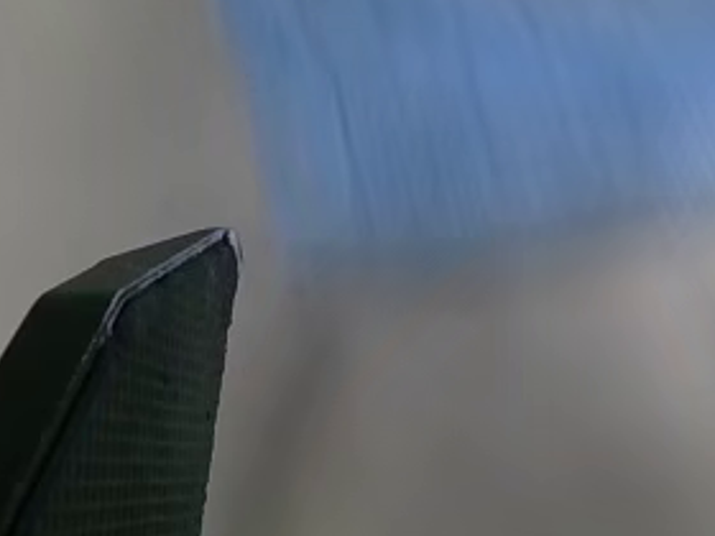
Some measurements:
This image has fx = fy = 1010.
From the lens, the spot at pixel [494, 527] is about 0.139 metres away.
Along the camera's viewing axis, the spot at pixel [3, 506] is 0.063 metres out.
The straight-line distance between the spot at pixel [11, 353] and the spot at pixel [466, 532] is 0.080 metres.
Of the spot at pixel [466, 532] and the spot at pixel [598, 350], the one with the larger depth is the spot at pixel [598, 350].
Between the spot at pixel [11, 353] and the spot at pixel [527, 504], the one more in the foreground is the spot at pixel [11, 353].
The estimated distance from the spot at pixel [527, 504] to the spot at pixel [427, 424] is 0.018 metres.
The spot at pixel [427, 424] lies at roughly 0.145 metres from the camera.
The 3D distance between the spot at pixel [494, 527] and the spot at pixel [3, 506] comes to 0.089 metres.
